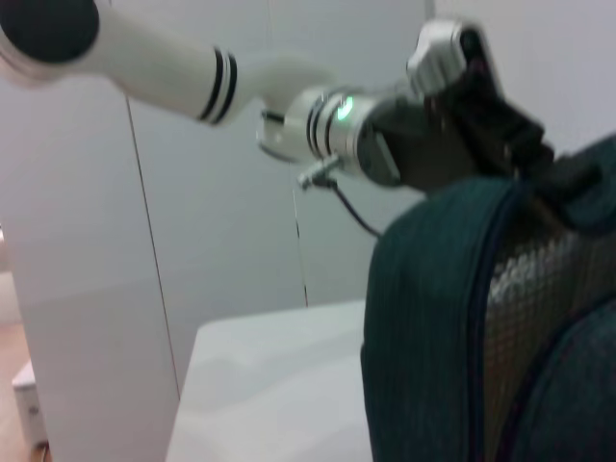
(1) camera to the spot at (187, 221) distance pls
Solution: 1.51m
(2) From the camera's point of view, is the spot at (210, 187) more than 0.82m away? Write 1 for yes and 0 for no.
Solution: 1
(3) what is distance between the spot at (187, 221) and the spot at (39, 268)
Solution: 0.40m
(4) How far is the spot at (323, 33) from where the picture was taken?
Solution: 1.37m
(5) Estimate the camera's range to the spot at (338, 407).
Solution: 0.50m
